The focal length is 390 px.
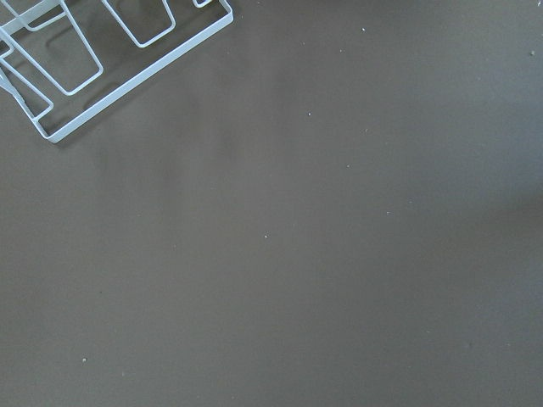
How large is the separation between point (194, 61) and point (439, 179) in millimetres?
277

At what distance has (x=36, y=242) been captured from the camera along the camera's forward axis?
0.379 m

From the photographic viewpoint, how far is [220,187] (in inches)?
15.32

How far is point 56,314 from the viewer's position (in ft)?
1.211

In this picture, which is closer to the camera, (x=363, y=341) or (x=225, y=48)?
(x=363, y=341)

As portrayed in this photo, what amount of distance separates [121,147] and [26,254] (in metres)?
0.137

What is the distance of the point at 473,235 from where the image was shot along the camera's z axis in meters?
0.385

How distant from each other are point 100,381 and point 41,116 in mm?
262

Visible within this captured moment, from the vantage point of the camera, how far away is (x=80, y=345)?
14.38 inches

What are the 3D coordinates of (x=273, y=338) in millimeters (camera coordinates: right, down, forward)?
(2, 124, 368)

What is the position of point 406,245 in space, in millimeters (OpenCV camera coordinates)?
(131, 38, 383)

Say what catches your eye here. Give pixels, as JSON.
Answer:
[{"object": "wire rack", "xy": [94, 59]}]

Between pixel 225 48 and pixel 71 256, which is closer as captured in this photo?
pixel 71 256

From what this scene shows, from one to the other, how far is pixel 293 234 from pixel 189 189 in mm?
111

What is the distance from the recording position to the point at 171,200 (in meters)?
0.387

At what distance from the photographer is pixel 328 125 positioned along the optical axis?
400 millimetres

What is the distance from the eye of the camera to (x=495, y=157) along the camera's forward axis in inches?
15.64
